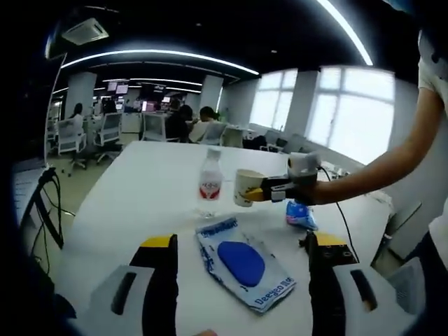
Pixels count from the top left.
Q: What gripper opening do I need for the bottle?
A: 4.9 cm
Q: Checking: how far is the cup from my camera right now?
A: 34.6 cm
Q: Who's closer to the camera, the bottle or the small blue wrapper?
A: the bottle
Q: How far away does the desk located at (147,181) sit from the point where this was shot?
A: 44.3 cm
